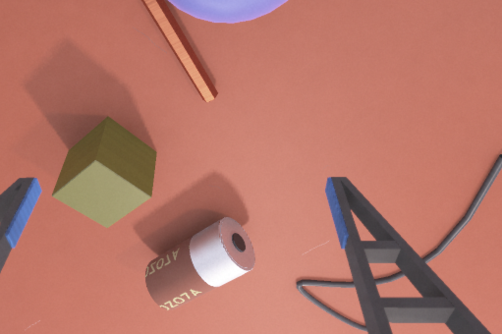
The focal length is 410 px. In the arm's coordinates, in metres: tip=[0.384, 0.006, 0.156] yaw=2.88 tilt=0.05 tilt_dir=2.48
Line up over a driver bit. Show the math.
Driver bit: at (164, 20)
Going straight down, the gripper lands at: (188, 25)
Gap right in the image: about -0.009 m
Gap up in the image: about 0.006 m
Image right, in the arm's axes = (cos(yaw), sin(yaw)) = (cos(2.88), sin(2.88)) = (-0.966, 0.259)
Image up, in the arm's axes = (-sin(yaw), cos(yaw)) = (-0.259, -0.966)
Move = gap right * image right + gap up * image up = -0.009 * (-0.966, 0.259) + 0.006 * (-0.259, -0.966) = (0.007, -0.008) m
New position = tip + move = (0.384, 0.006) + (0.007, -0.008) = (0.391, -0.002) m
Length of the move = sqrt(0.007^2 + (-0.008)^2) = 0.011 m
Already lined up (within 0.02 m)? 0.011 < 0.02, so yes
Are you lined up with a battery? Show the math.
Battery: at (199, 264)
Going straight down, the gripper lands at: (188, 25)
Gap right in the image: about 0.000 m
Gap up in the image: about -0.129 m
Image right, in the arm's axes = (cos(yaw), sin(yaw)) = (cos(2.88), sin(2.88)) = (-0.966, 0.259)
Image up, in the arm's axes = (-sin(yaw), cos(yaw)) = (-0.259, -0.966)
Move = gap right * image right + gap up * image up = 0.000 * (-0.966, 0.259) + (-0.129) * (-0.259, -0.966) = (0.033, 0.125) m
New position = tip + move = (0.384, 0.006) + (0.033, 0.125) = (0.417, 0.131) m
Length of the move = sqrt(0.033^2 + 0.125^2) = 0.129 m
Lined up (within 0.02 m)? 0.129 >= 0.02, so no
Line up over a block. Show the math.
Block: at (107, 174)
Going straight down, the gripper lands at: (188, 25)
Gap right in the image: about -0.037 m
Gap up in the image: about -0.054 m
Image right, in the arm's axes = (cos(yaw), sin(yaw)) = (cos(2.88), sin(2.88)) = (-0.966, 0.259)
Image up, in the arm's axes = (-sin(yaw), cos(yaw)) = (-0.259, -0.966)
Move = gap right * image right + gap up * image up = -0.037 * (-0.966, 0.259) + (-0.054) * (-0.259, -0.966) = (0.050, 0.043) m
New position = tip + move = (0.384, 0.006) + (0.050, 0.043) = (0.434, 0.049) m
Length of the move = sqrt(0.050^2 + 0.043^2) = 0.066 m
Already lined up (within 0.02 m)? 0.066 >= 0.02, so no
